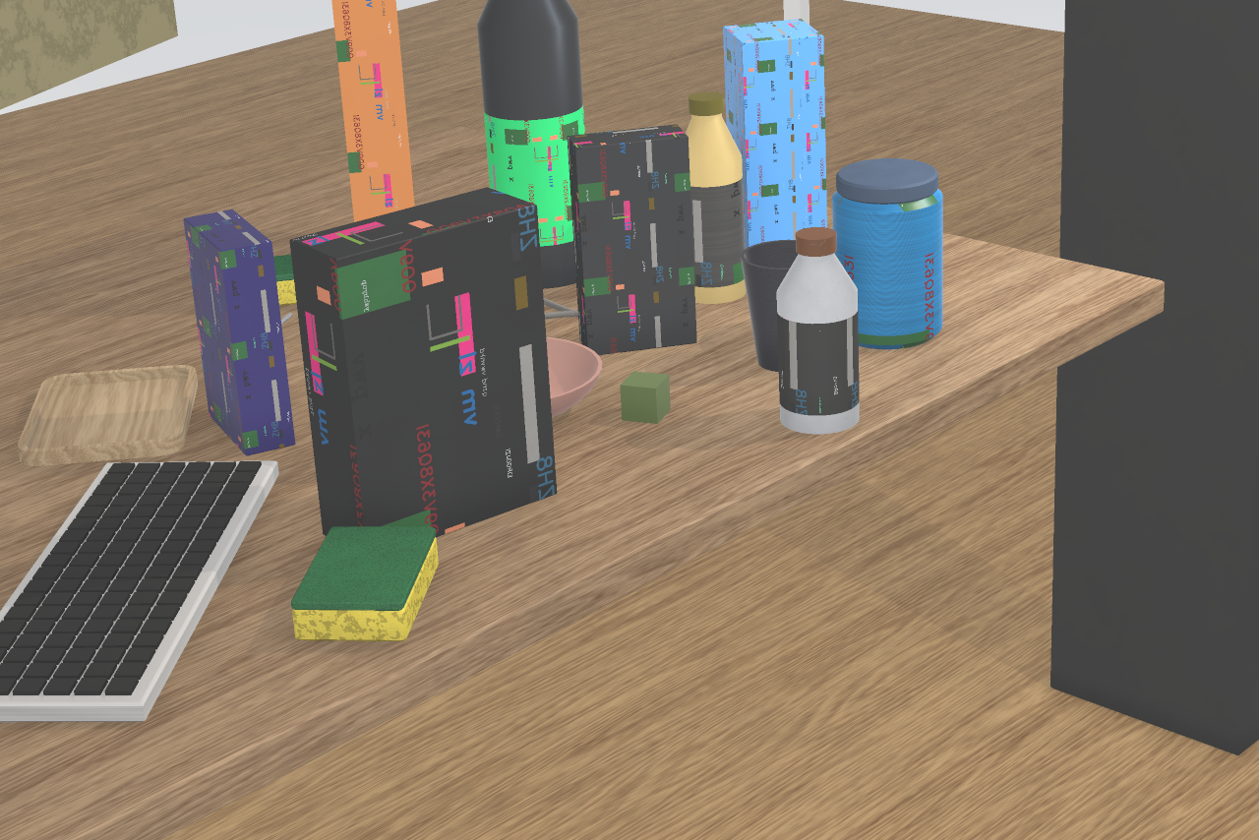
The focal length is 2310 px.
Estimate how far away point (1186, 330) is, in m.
2.892
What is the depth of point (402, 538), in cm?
153.3
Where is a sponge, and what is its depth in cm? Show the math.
Location: (365, 584)
Edges: (300, 583), (429, 583)
Apparent size = 429 - 300 = 129 px
Real size ≈ 8.4 cm
Depth = focal length × real size / apparent size = 2310 × 8.4 / 129 = 150.4 cm
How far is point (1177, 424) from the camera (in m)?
2.946
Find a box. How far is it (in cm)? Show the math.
Location: (632, 238)
Edges: (627, 130), (641, 349)
Apparent size = √((641 - 627)² + (349 - 130)²) = 219 px
Real size ≈ 18.2 cm
Depth = focal length × real size / apparent size = 2310 × 18.2 / 219 = 192.0 cm
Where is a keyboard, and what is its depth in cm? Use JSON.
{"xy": [124, 588], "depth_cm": 151.1}
